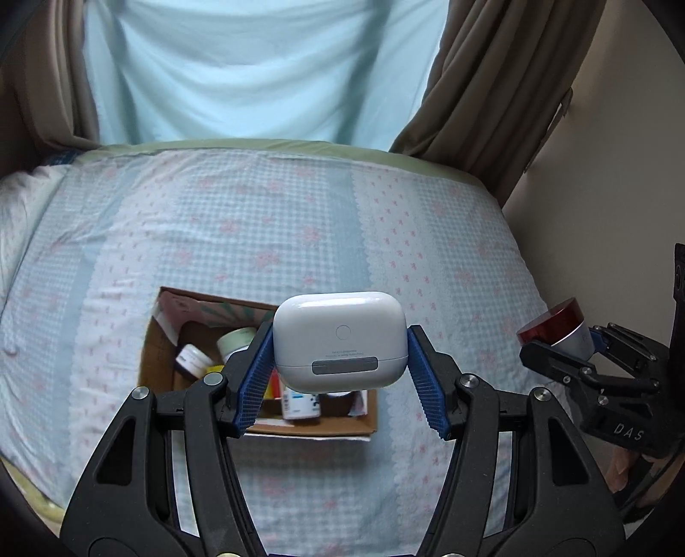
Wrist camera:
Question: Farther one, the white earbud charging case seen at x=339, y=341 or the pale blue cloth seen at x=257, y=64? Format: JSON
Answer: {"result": "pale blue cloth"}

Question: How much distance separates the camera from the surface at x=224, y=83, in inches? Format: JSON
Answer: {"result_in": 27.2}

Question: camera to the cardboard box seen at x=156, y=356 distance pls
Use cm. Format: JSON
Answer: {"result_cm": 29.4}

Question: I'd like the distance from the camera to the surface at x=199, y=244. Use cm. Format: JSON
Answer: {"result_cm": 47.5}

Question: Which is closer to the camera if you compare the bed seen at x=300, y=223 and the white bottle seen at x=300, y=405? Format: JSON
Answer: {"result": "white bottle"}

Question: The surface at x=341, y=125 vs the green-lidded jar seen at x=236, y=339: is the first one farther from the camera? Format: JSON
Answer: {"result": true}

